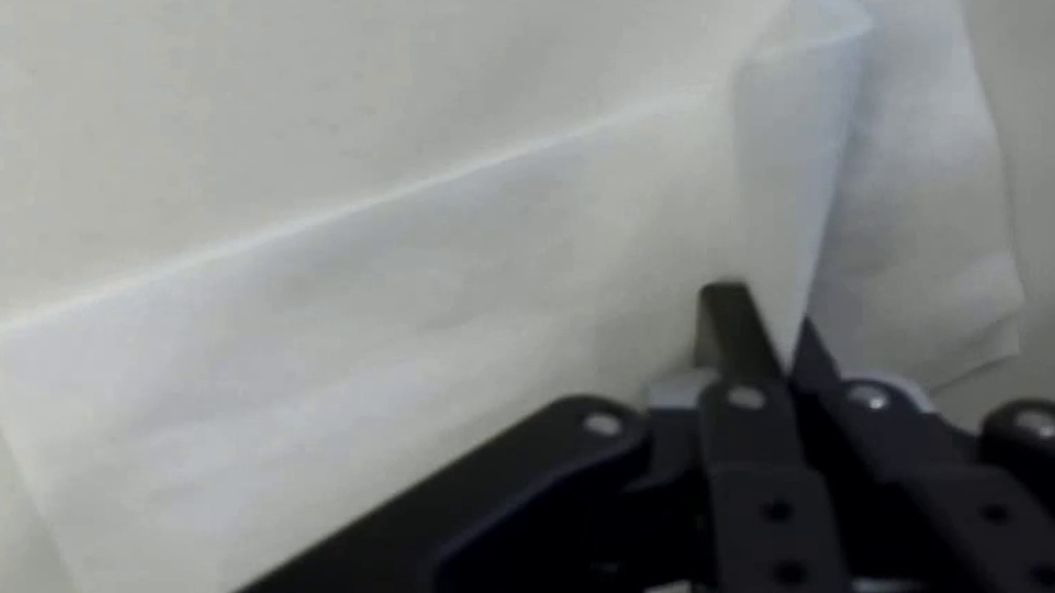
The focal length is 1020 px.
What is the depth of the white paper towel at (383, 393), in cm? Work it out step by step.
Physical span: about 17.2 cm
Edges: (58, 541), (989, 120)
Span in pixels = sqrt((989 - 58)^2 + (541 - 120)^2) = 1022 px
Distance from the camera = focal length * physical span / span in pixels = 1020 * 17.2 / 1022 = 17.2 cm
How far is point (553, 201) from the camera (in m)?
0.170
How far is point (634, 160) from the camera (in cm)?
17.2
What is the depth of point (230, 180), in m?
0.161
